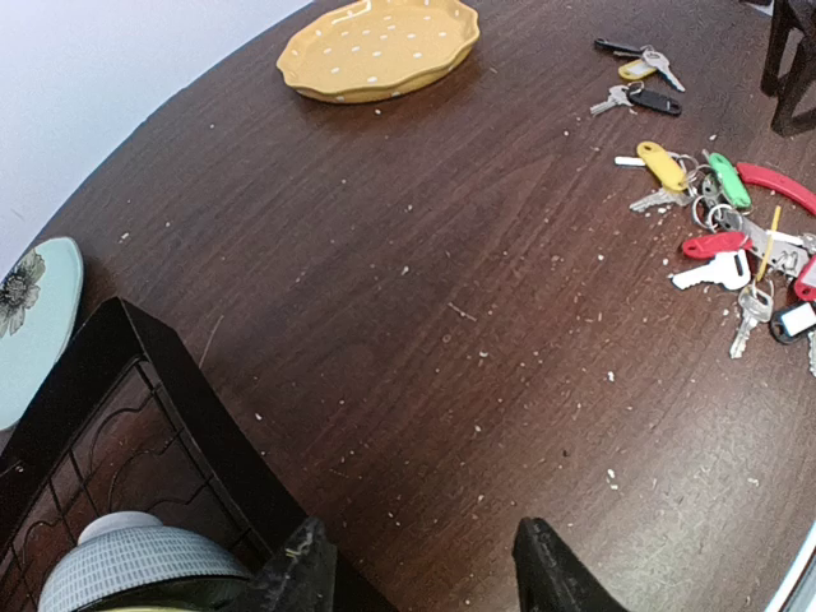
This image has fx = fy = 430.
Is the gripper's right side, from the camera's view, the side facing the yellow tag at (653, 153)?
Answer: Yes.
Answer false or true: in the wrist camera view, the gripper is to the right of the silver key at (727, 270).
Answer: False.
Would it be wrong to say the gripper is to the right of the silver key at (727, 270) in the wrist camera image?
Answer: Yes.
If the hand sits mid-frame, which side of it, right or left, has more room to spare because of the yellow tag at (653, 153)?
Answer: Left.
